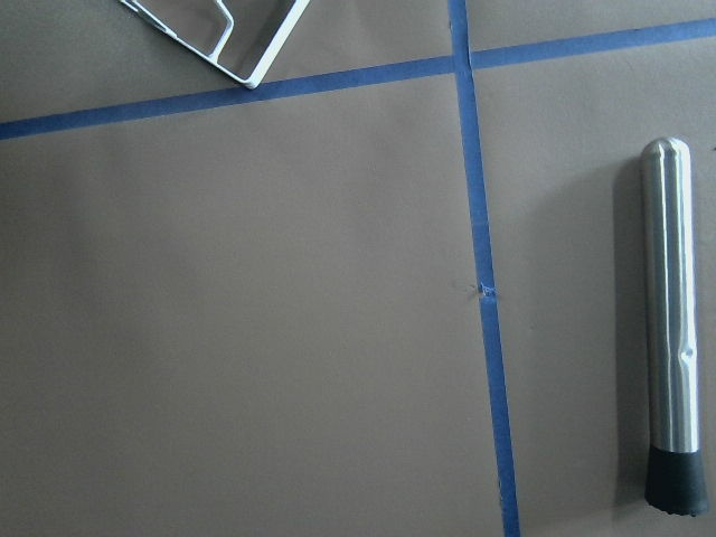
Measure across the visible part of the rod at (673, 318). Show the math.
Actual span ~ 20.6 cm
Opposite edges: (672, 138), (676, 513)
Span in the image = sqrt((676 - 672)**2 + (513 - 138)**2) = 375 px
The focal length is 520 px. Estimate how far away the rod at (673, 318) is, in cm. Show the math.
Distance from the camera = focal length * actual span / span in the image = 520 * 20.6 / 375 = 28.6 cm
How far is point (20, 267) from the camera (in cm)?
32.4
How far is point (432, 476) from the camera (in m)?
0.320
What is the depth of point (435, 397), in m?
0.315
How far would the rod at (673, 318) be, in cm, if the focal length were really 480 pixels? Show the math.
Distance from the camera = focal length * actual span / span in the image = 480 * 20.6 / 375 = 26.4 cm
